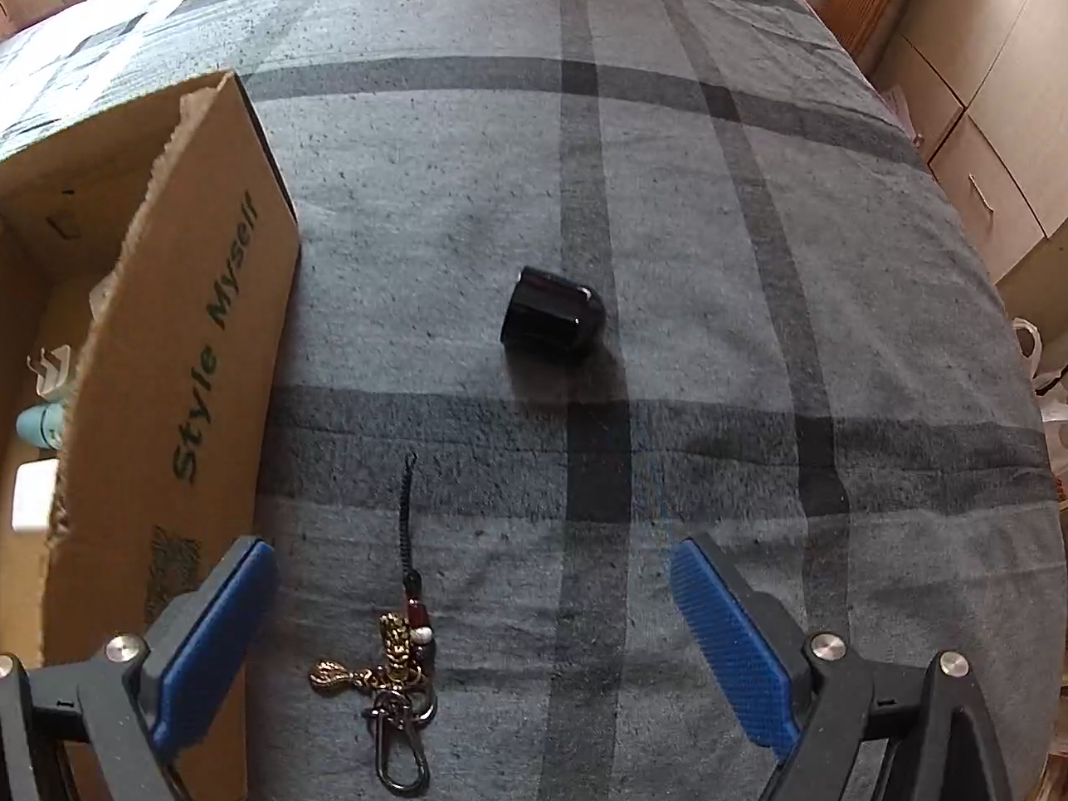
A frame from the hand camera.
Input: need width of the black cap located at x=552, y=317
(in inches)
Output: The black cap located at x=552, y=317 has a width of 1.7 inches.
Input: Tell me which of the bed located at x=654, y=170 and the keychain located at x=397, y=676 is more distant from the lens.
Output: Given the bed located at x=654, y=170 and the keychain located at x=397, y=676, the farther one from the lens is the bed.
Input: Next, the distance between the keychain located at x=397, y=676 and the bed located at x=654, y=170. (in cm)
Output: The estimated distance from the bed located at x=654, y=170 to the keychain located at x=397, y=676 is 30.9 centimeters.
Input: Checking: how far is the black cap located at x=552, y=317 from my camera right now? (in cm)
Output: Relative to the camera, the black cap located at x=552, y=317 sits at a depth of 21.1 centimeters.
